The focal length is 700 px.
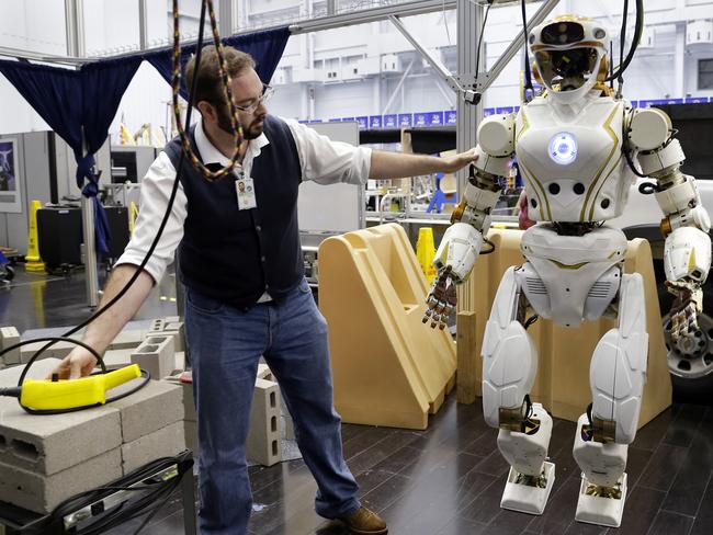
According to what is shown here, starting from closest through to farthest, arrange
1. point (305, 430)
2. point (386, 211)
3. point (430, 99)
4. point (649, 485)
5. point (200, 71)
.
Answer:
point (200, 71), point (305, 430), point (649, 485), point (386, 211), point (430, 99)

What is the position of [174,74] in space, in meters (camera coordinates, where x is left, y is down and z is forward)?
(0.41, -0.44, 1.56)

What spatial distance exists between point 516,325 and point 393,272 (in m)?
2.36

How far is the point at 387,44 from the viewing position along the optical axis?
1819 cm

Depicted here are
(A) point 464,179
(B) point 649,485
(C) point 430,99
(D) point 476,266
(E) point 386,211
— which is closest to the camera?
(B) point 649,485

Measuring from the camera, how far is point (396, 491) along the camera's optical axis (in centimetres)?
330

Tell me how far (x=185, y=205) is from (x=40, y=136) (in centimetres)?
1044

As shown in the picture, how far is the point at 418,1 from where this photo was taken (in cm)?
566

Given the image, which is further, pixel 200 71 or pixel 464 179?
pixel 464 179

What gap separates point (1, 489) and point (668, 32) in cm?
1637

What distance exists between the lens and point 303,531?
295 centimetres

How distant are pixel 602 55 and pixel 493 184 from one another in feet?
1.91

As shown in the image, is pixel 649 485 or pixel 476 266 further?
pixel 476 266

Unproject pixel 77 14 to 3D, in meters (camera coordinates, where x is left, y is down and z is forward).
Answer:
(3.11, -2.81, 7.74)

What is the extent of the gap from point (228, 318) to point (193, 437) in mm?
1574

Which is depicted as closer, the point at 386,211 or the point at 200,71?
the point at 200,71

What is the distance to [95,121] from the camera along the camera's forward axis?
24.5 ft

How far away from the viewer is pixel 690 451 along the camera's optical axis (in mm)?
3682

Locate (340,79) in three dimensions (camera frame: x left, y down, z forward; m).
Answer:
(0.44, -5.16, 19.09)

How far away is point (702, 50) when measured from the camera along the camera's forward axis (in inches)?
587

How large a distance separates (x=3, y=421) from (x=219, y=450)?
28.9 inches

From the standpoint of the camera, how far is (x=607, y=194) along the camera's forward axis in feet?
7.61

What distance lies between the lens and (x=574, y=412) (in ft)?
13.4
